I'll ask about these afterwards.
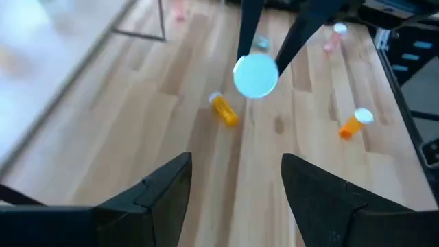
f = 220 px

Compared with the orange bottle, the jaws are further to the right in the image.
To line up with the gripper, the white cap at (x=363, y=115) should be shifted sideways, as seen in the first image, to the left.
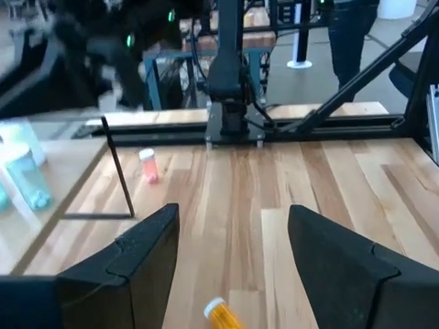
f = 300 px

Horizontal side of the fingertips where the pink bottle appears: left
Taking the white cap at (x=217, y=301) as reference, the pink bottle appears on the left side in the photo.
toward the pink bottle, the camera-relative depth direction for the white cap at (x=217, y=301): farther
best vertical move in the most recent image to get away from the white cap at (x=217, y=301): up
